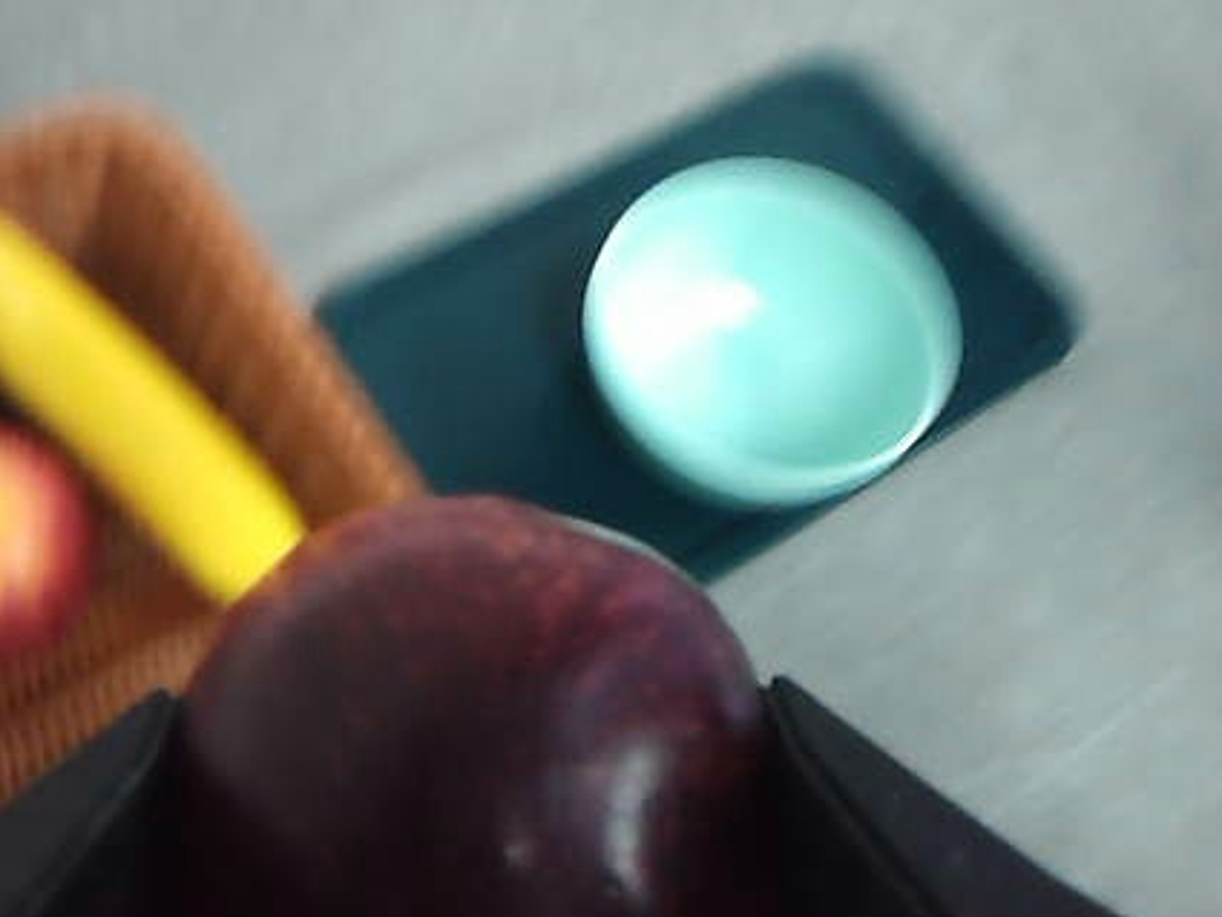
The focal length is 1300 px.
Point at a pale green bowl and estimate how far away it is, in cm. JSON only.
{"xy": [774, 323], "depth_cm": 49.1}
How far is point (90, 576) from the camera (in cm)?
38.8
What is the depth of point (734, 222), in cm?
47.4
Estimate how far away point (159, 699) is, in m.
0.12
